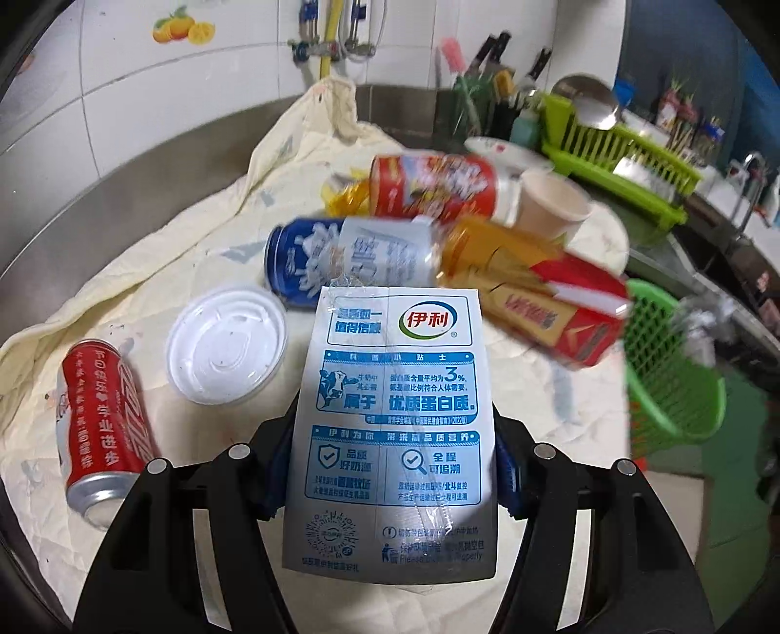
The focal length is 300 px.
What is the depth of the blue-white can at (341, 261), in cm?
19.2
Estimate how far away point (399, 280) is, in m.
0.181
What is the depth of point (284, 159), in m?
0.403
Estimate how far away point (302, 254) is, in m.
0.179
